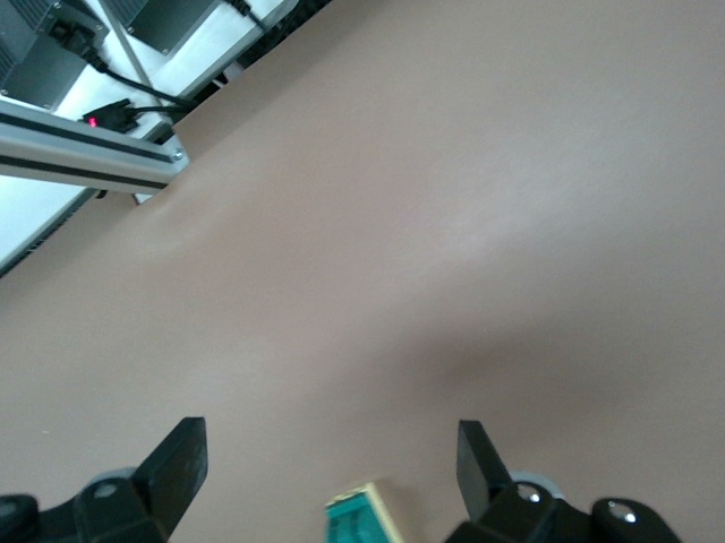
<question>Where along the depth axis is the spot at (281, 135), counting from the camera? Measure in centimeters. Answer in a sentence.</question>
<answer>The spot at (281, 135) sits about 41.3 cm away.</answer>
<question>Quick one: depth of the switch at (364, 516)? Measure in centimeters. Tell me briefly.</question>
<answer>Roughly 38.0 cm from the viewpoint.</answer>
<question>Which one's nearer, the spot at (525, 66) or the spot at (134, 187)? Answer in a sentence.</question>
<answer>It looks like the spot at (525, 66) is nearer.</answer>
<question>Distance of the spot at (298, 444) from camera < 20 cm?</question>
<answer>No.</answer>
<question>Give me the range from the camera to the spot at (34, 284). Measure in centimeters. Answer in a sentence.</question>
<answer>Its depth is about 52.1 cm.</answer>
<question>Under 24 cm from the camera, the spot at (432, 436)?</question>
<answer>No.</answer>
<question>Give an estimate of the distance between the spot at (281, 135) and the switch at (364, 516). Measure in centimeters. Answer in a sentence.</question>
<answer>I'd say 35.3 cm.</answer>
